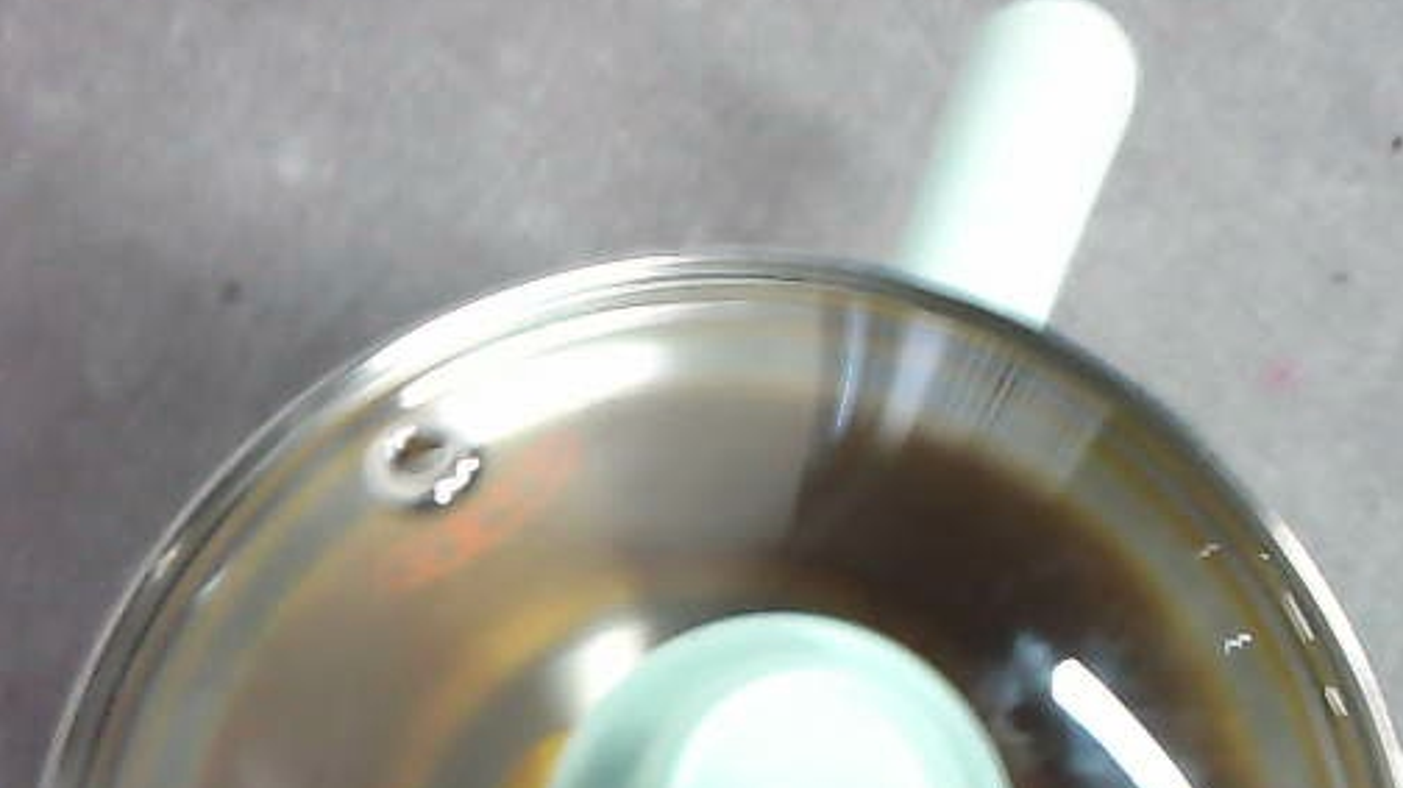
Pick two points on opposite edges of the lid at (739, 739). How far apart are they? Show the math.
Real size ≈ 15.5 cm
Edge pixels: (62, 739), (1387, 739)
Size in pixels = 1387 - 62 = 1325 px
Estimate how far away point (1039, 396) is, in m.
0.172
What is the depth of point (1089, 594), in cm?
17.4
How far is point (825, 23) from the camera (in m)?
0.363
